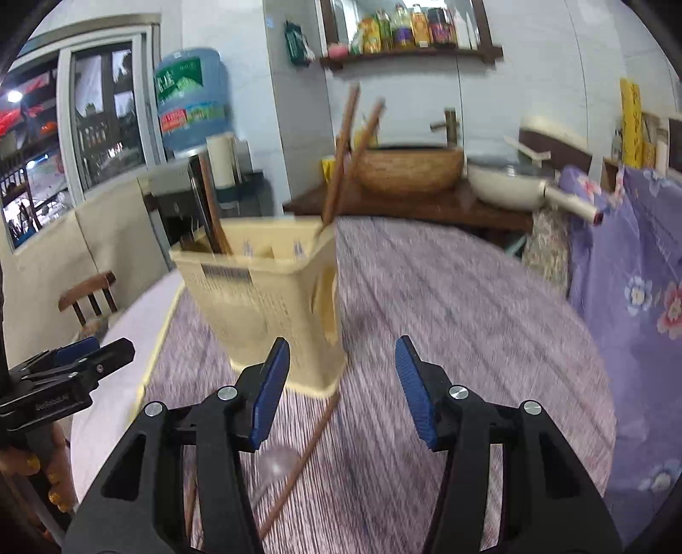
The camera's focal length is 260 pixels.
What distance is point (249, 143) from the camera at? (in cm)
84.5 cm

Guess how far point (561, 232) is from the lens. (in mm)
508 mm

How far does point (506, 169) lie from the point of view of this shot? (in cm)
53.0 cm

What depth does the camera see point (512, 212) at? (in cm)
59.1 cm

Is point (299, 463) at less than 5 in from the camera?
no

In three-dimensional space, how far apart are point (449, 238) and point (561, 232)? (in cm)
36.8 cm

